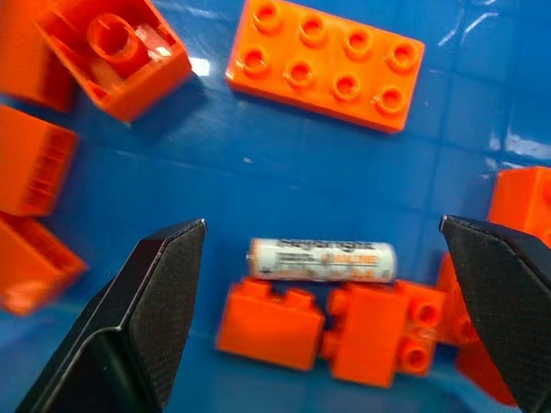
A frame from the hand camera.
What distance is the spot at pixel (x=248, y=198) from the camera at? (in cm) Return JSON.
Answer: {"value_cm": 11.9}
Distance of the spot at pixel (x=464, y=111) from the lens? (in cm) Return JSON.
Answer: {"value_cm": 13.0}
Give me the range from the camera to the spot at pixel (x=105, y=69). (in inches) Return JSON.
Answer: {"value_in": 4.3}
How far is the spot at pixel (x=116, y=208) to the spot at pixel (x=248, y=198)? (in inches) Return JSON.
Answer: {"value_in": 1.7}
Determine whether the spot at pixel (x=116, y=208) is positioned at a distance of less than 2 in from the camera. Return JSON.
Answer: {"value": false}
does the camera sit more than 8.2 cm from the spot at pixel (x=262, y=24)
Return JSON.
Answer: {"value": true}
